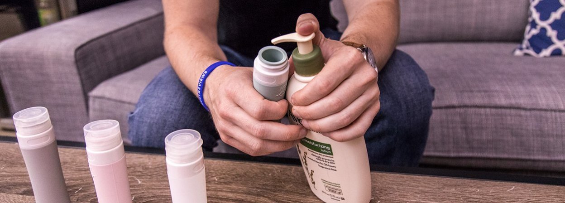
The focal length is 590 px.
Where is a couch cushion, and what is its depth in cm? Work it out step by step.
Position in the image: (123, 93)
Opposite edges: (90, 120), (165, 56)
Span in pixels = sqrt((165 - 90)^2 + (120 - 56)^2) = 99 px
Real span ≈ 21.8 cm
Distance from the camera = focal length * real span / span in pixels = 590 * 21.8 / 99 = 129.9 cm
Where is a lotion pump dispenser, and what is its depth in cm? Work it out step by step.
Position in the image: (304, 54)
Opposite edges: (288, 34), (318, 72)
Span in pixels = sqrt((318 - 288)^2 + (72 - 34)^2) = 48 px
Real span ≈ 5.4 cm
Distance from the camera = focal length * real span / span in pixels = 590 * 5.4 / 48 = 66.4 cm
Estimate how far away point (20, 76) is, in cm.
136.7
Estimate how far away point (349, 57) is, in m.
0.654
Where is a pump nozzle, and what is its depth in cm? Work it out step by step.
Position in the image: (298, 40)
Opposite edges: (270, 40), (311, 43)
Span in pixels = sqrt((311 - 270)^2 + (43 - 40)^2) = 41 px
Real span ≈ 4.4 cm
Distance from the camera = focal length * real span / span in pixels = 590 * 4.4 / 41 = 63.3 cm
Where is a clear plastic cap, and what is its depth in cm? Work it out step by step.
Position in the image: (183, 146)
Opposite edges: (165, 151), (202, 141)
Span in pixels = sqrt((202 - 165)^2 + (151 - 141)^2) = 38 px
Real span ≈ 4.0 cm
Distance from the camera = focal length * real span / span in pixels = 590 * 4.0 / 38 = 62.1 cm
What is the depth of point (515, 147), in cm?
117.9
